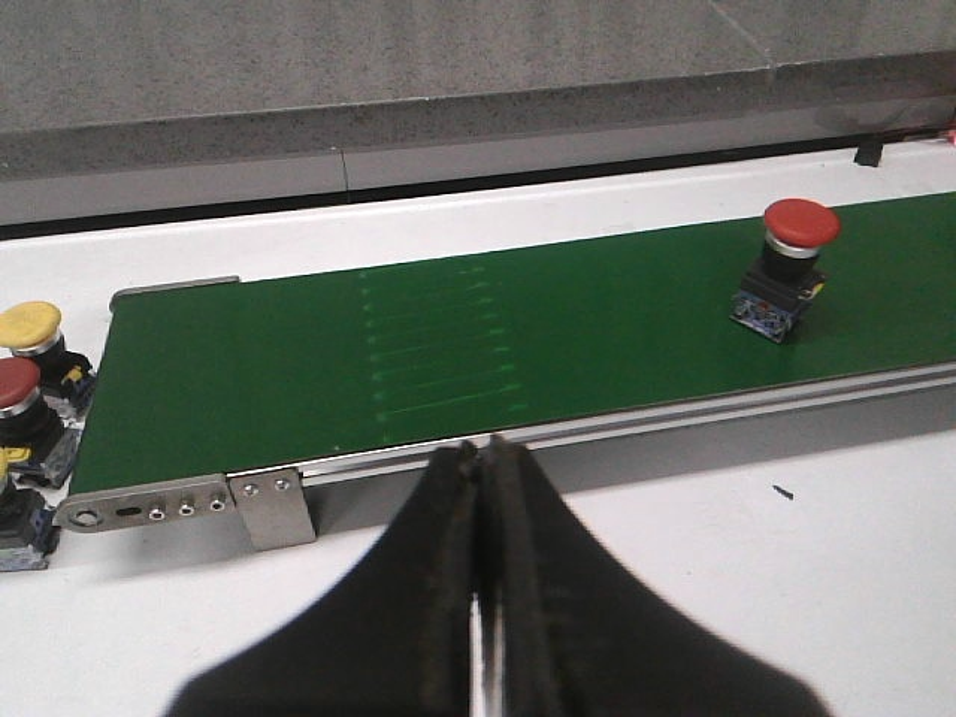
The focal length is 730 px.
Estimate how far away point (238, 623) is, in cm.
38.8
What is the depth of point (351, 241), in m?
0.62
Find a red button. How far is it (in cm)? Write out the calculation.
Position in the image: (801, 223)
Opposite edges: (765, 223), (838, 223)
Span in the image = 838 − 765 = 73 px
Physical span ≈ 3.8 cm
Distance = focal length × physical span ÷ span in the image = 730 × 3.8 ÷ 73 = 38.0 cm
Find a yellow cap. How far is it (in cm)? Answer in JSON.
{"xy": [32, 321], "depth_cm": 44.1}
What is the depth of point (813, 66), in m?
0.65
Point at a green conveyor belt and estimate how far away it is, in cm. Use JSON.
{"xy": [227, 377], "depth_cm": 41.7}
